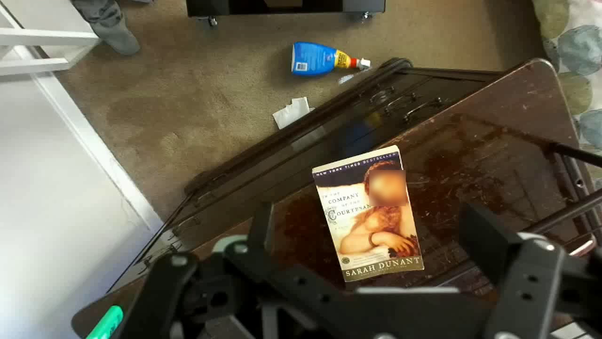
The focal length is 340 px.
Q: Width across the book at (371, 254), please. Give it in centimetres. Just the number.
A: 13.8
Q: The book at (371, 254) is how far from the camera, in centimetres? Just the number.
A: 58.8
